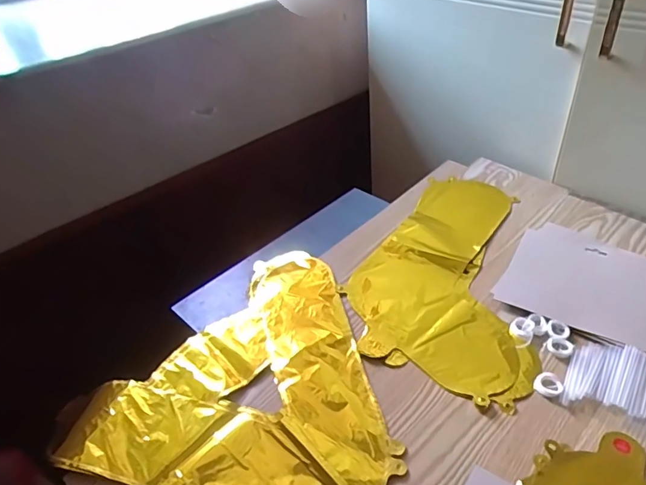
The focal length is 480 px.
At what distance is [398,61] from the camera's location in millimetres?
1092

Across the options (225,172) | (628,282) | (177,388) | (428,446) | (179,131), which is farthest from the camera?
(225,172)

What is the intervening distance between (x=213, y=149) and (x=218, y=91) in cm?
13.5

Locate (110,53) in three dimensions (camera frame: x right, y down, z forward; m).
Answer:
(-0.340, -0.302, 0.767)

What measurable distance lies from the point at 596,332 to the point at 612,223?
244mm

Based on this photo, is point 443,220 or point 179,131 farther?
point 179,131

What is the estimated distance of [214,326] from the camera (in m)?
0.625

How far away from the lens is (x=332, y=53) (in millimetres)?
1220

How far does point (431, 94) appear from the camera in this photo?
1.129 m

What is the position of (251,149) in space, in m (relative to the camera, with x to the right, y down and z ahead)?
(-0.172, -0.224, 1.162)

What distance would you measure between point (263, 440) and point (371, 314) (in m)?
0.214

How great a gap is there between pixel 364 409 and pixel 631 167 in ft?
1.797

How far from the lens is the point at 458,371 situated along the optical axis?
558 millimetres

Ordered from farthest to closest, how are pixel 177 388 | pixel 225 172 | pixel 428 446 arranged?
pixel 225 172
pixel 177 388
pixel 428 446

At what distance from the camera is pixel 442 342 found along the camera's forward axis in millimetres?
592

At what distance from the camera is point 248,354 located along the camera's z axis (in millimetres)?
596

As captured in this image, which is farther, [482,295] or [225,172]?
[225,172]

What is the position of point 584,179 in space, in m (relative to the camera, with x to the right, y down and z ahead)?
(0.424, -0.101, 0.778)

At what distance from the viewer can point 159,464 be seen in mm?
503

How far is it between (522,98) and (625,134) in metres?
0.411

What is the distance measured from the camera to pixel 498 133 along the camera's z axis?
3.700 ft

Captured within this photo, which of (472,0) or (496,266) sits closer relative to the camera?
(496,266)

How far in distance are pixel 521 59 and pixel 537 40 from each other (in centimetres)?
4.7
